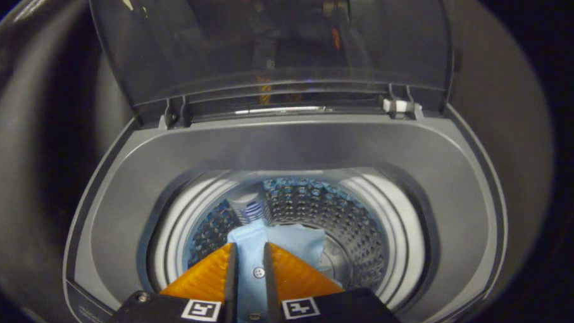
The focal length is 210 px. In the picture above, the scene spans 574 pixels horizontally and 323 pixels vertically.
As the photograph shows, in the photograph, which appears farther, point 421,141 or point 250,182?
point 250,182

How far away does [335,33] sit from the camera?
0.445 ft

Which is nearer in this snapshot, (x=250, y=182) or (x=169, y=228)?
(x=169, y=228)

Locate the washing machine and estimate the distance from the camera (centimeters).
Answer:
(289, 145), 18.9 centimeters

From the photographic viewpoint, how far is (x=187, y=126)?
0.618 feet

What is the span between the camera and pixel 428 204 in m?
0.17

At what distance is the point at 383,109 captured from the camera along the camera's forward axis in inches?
6.98

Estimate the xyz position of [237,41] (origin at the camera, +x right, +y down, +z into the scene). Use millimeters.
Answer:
(-36, -115, 142)

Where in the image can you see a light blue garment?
(289, 239)

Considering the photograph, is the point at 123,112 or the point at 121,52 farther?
the point at 123,112

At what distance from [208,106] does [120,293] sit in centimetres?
21.4

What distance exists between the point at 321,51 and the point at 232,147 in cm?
13.1

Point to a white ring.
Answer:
(402, 227)

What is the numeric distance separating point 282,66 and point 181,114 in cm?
11.0

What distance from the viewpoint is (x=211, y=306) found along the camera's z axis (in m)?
0.06

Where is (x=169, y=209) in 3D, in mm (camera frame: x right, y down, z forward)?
(-128, 62, 196)

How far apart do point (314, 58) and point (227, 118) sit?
102 mm

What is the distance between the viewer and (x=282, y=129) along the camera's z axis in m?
0.18

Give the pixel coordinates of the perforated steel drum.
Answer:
(345, 227)

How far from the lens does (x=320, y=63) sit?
159mm

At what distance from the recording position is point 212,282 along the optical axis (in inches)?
3.52
